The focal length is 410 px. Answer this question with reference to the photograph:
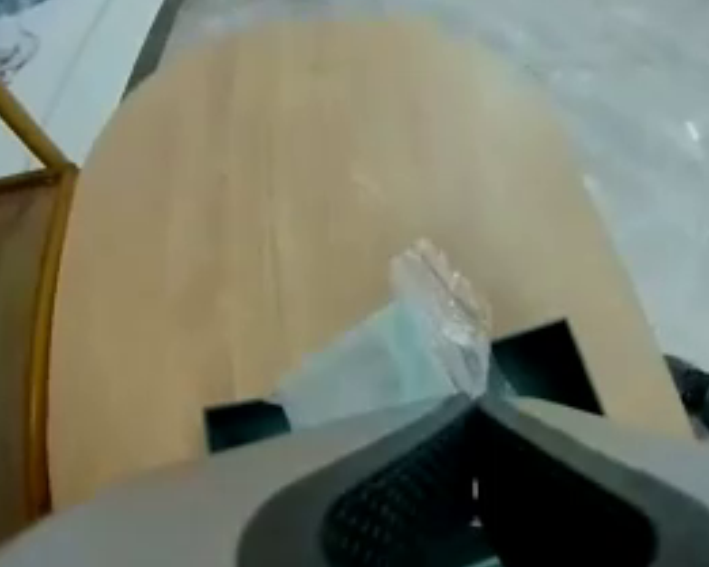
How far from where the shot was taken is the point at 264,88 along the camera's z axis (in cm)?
42.3

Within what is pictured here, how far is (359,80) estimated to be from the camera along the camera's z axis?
0.417 m

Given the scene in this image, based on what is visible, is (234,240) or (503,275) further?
(234,240)

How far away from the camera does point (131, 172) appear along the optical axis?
15.67 inches

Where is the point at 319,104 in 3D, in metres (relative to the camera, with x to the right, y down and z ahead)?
(-0.043, -0.183, 0.409)

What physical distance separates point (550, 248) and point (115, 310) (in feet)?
1.233

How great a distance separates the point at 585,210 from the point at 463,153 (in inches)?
5.20

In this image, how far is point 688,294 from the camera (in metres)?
0.724

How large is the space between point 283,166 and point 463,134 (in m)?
0.178

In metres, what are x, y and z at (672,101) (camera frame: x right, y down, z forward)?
(0.947, -0.536, 0.912)

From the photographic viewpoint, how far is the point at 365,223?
356 mm

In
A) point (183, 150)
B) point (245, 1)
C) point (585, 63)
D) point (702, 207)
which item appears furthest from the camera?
point (245, 1)

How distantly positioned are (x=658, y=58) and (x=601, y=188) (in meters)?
0.679

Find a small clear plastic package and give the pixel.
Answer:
(408,332)

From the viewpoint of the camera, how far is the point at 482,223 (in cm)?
34.5

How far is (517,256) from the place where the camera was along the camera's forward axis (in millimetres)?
332

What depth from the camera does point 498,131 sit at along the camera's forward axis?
37.8 centimetres

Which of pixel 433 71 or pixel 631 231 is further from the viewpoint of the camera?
pixel 631 231
